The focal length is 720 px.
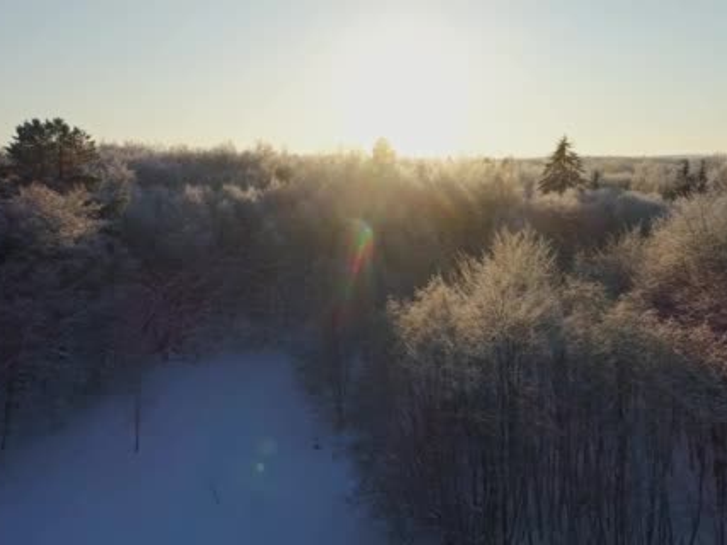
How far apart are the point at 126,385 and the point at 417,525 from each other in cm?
1385

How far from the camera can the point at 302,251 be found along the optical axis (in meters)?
35.4

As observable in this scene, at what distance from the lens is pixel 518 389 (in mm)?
16212

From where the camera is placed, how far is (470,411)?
1643 cm

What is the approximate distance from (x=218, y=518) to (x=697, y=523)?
41.7 ft

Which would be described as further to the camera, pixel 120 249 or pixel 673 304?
pixel 120 249

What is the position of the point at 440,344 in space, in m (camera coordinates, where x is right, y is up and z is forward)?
(1.78, -1.69, 16.98)

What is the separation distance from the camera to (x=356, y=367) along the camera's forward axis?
2625cm

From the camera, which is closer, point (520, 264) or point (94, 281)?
point (520, 264)

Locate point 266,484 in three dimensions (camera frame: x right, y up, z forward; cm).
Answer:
(-307, -670, 2278)

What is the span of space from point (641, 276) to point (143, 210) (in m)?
20.5

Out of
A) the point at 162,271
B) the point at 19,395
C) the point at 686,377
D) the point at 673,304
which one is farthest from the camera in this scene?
the point at 162,271

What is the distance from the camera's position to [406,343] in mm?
18346

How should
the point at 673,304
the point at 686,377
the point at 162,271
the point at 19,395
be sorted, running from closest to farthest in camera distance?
the point at 686,377 < the point at 673,304 < the point at 19,395 < the point at 162,271

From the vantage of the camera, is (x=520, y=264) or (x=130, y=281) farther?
(x=130, y=281)

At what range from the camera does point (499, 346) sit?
1616 cm

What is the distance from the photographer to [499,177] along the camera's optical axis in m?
49.9

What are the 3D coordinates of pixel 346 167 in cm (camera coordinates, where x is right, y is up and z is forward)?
(-114, 693, 4793)

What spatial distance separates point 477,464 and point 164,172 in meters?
35.7

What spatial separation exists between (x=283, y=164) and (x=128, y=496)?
3653cm

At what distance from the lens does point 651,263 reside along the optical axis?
21.4 metres

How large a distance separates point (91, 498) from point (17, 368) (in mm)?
4777

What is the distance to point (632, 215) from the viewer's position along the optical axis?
45.2 m
